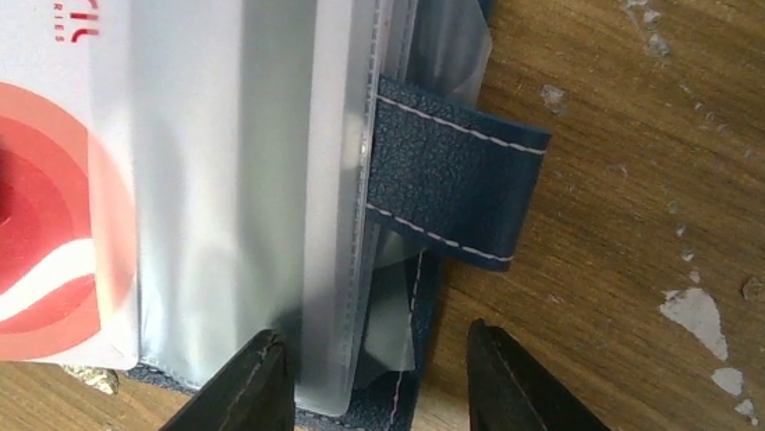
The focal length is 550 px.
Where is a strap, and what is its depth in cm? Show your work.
Position in the image: (454, 169)
Endpoints: (372, 151), (528, 204)
Apparent size = √((528 - 372)² + (204 - 151)²) = 165 px
Physical size ≈ 2.4 cm
Depth = focal length · physical size / apparent size = 550 · 2.4 / 165 = 8.0 cm
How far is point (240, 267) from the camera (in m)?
0.093
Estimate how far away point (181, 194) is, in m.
0.092
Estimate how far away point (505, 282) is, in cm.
9.3
